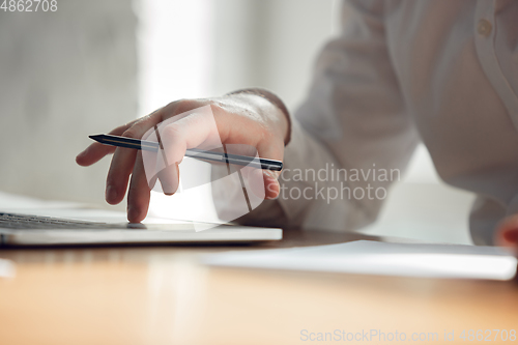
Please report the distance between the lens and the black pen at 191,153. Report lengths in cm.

44.1 centimeters

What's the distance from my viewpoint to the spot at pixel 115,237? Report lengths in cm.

37.9 centimeters

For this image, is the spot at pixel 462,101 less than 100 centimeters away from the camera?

yep

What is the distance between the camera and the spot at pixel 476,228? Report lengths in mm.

657 millimeters

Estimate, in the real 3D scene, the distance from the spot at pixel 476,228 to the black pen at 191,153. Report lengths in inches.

14.1 inches

